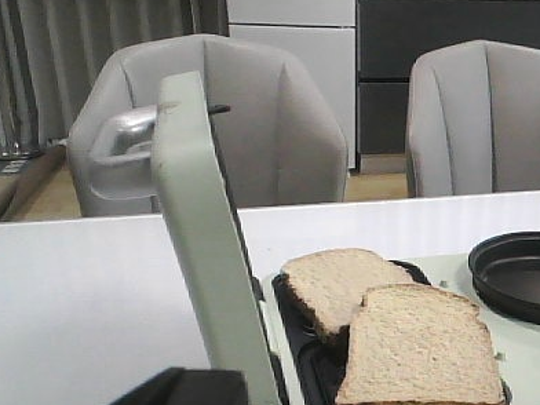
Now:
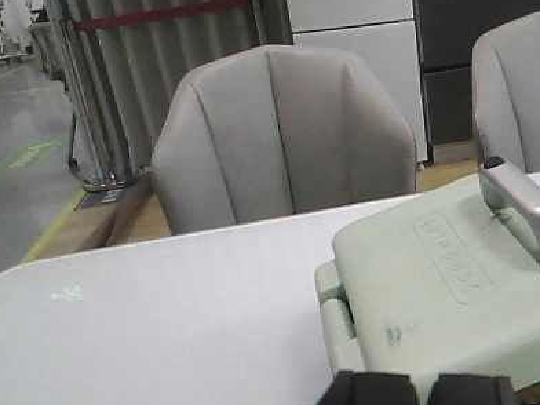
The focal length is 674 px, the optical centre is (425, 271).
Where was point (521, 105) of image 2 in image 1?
[453, 128]
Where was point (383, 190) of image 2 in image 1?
[310, 195]
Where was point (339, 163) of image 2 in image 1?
[268, 162]
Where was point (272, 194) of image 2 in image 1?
hidden
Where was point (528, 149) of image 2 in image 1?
[456, 171]
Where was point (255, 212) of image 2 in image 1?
hidden
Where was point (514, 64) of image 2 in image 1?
[451, 87]
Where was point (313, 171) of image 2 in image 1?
[239, 167]
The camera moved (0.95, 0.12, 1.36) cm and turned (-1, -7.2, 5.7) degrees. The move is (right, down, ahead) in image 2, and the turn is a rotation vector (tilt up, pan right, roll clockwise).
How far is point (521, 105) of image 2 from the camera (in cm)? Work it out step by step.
Same point in image 1: (453, 128)
Lens distortion: small
Without the rotation = (453, 128) rotated by (1, 7.2, -5.7) degrees = (524, 108)
Disparity in x = 524 - 521 = 3 px, too small to triangulate
Depth: about 138.6 cm
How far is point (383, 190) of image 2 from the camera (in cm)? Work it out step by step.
Same point in image 1: (310, 195)
Lens distortion: small
Without the rotation = (310, 195) rotated by (1, 7.2, -5.7) degrees = (388, 192)
Disparity in x = 388 - 383 = 5 px, too small to triangulate
Depth: about 130.9 cm
